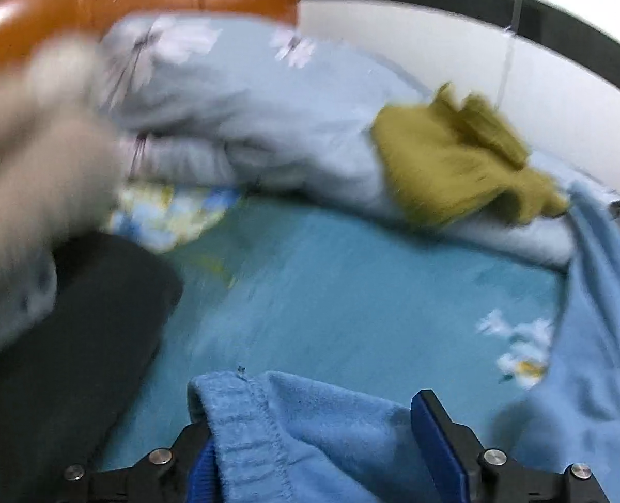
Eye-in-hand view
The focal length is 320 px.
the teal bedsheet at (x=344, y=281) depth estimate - 26 cm
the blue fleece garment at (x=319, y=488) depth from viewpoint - 10 cm
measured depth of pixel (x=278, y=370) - 18 cm
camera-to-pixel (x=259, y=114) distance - 36 cm
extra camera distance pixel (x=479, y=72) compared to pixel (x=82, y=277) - 107 cm
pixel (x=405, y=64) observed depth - 132 cm
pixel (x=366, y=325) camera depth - 22 cm
